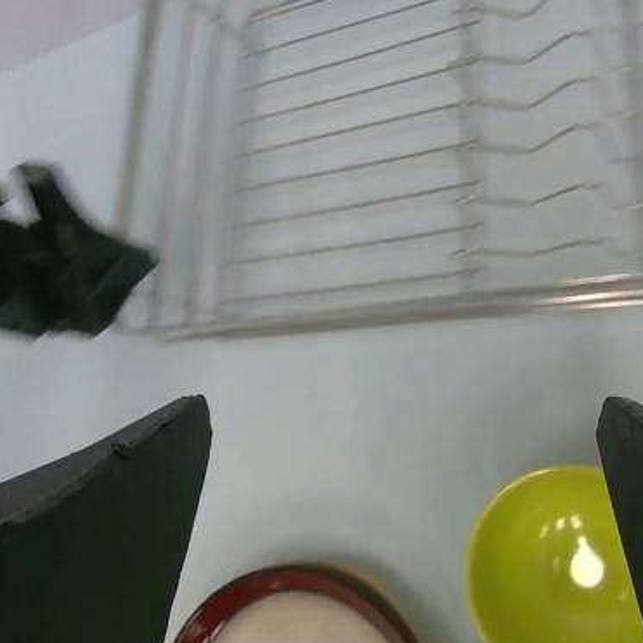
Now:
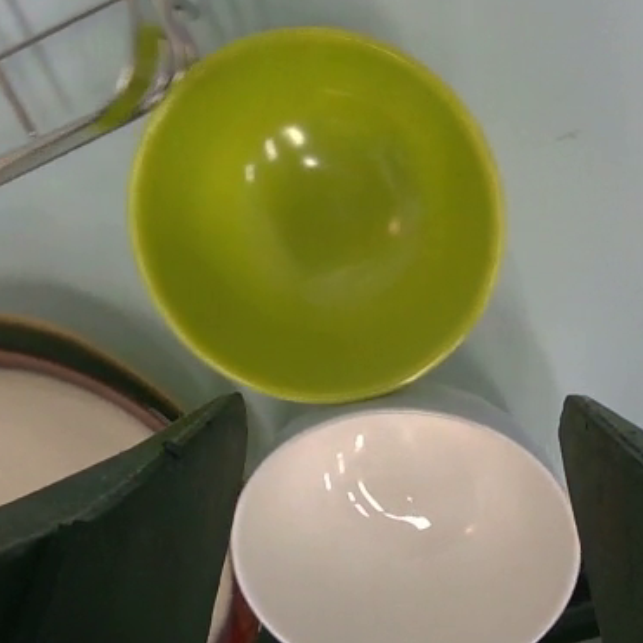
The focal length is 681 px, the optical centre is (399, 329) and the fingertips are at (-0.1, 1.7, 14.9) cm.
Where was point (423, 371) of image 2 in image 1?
out of view
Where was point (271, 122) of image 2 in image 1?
[564, 510]
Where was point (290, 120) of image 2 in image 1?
[575, 512]
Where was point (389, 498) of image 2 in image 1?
out of view
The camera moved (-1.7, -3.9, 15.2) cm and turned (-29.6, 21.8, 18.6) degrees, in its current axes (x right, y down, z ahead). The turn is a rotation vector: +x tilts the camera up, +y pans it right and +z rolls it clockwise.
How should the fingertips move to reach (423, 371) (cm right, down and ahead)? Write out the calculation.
Same point in image 1: out of view, so can't triangulate
Depth by eye ~ 21.1 cm
Right of the camera = (x - centre x) * depth / focal length = (423 - 399) * 21.1 / 681 = 0.7 cm
Down from the camera = (y - centre y) * depth / focal length = (371 - 329) * 21.1 / 681 = 1.3 cm
From the fingertips = (right, down, depth) - fingertips = (0.7, 1.3, 21.1) - (-0.1, 1.7, 14.9) = (0.8, -0.4, 6.2) cm
Is that point where the fingertips would close? no
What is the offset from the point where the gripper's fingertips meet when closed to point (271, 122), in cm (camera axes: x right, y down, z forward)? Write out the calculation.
Same point in image 1: (564, 510)
Lens distortion: small, but the shift is too small to rely on once the turn is undone
Depth by eye ~ 22.0 cm
Right of the camera = (x - centre x) * depth / focal length = (271 - 399) * 22.0 / 681 = -4.1 cm
Down from the camera = (y - centre y) * depth / focal length = (122 - 329) * 22.0 / 681 = -6.7 cm
From the fingertips = (right, down, depth) - fingertips = (-4.1, -6.7, 22.0) - (-0.1, 1.7, 14.9) = (-4.0, -8.4, 7.1) cm
Is that point where the fingertips would close? no
